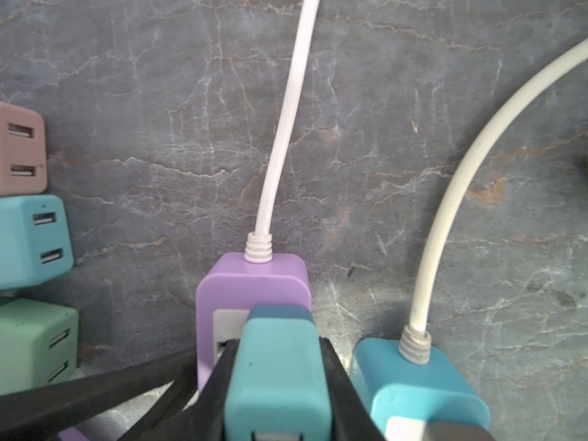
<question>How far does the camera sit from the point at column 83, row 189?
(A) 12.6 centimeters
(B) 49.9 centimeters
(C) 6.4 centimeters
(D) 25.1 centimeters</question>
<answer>(A)</answer>
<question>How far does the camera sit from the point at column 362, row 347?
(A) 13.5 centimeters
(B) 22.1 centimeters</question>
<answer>(A)</answer>
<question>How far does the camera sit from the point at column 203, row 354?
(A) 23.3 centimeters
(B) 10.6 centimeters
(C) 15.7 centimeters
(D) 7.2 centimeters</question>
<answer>(B)</answer>
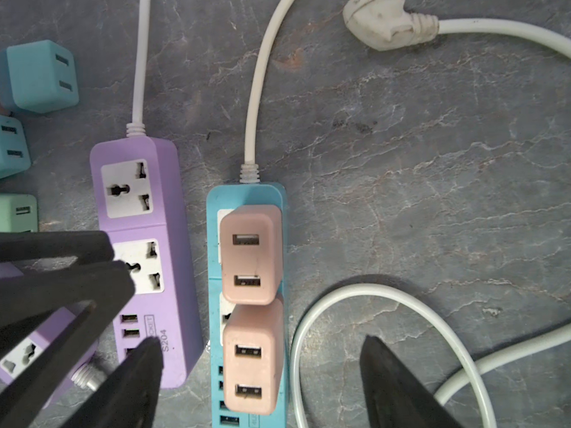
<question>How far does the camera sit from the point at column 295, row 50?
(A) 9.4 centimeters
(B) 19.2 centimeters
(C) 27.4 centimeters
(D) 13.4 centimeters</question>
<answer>(B)</answer>
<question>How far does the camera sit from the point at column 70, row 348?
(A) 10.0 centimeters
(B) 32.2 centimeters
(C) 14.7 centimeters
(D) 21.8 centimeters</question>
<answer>(A)</answer>
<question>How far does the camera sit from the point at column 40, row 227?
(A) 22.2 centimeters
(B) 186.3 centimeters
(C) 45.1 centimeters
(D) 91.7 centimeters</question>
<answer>(A)</answer>
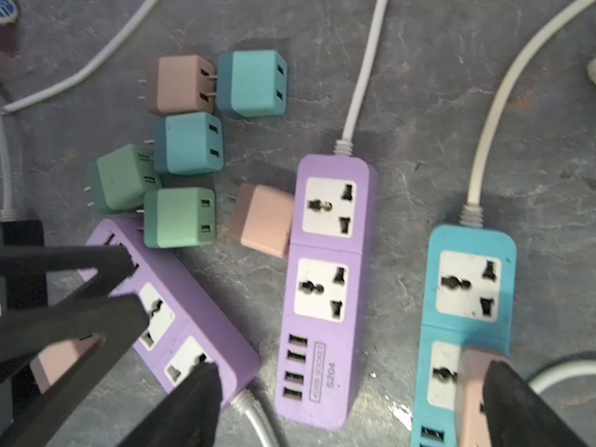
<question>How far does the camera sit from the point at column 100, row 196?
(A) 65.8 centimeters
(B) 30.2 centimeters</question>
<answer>(B)</answer>
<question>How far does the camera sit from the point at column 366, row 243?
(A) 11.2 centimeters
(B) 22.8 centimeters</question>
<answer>(B)</answer>
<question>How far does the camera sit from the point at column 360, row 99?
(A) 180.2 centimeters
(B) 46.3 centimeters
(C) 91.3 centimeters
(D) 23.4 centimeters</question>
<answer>(D)</answer>
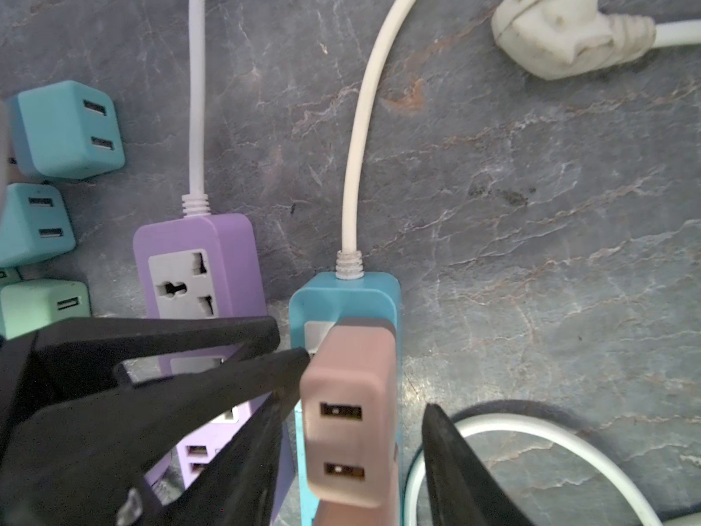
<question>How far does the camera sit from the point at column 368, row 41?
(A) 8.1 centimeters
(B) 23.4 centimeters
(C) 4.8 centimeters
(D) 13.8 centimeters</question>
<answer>(D)</answer>
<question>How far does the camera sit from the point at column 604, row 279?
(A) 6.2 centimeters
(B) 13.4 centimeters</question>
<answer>(B)</answer>
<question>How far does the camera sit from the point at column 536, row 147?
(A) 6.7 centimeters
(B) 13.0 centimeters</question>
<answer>(B)</answer>
